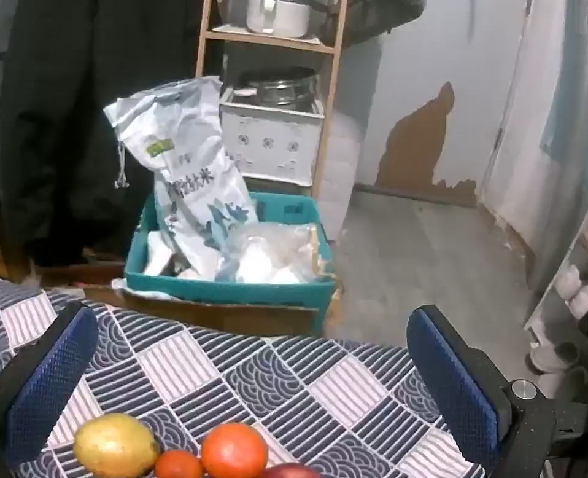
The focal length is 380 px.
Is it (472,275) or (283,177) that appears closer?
(283,177)

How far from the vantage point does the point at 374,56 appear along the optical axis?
3.266ft

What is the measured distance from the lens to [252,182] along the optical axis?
838mm

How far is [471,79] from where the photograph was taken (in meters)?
1.462

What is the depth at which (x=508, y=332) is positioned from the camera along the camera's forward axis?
1.096 m

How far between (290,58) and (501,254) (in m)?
1.209

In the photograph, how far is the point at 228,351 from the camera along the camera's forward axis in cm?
44.3

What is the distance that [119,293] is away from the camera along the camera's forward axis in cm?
58.5

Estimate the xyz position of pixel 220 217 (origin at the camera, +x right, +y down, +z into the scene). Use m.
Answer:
(-0.130, -0.037, 0.661)

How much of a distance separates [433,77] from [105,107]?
139.5cm

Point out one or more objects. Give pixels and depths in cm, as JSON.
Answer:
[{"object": "table", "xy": [331, 394], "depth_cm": 43.2}]

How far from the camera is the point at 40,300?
1.398 feet

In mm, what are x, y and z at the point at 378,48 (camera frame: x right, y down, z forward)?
(257, -541, 982)

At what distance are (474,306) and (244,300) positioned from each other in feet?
3.024

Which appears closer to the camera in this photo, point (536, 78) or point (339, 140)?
point (339, 140)

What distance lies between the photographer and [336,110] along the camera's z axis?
108.5cm

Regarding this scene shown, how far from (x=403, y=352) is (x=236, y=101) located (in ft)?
2.111

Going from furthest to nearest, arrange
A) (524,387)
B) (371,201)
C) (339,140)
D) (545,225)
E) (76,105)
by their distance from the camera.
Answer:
(371,201) → (545,225) → (339,140) → (76,105) → (524,387)
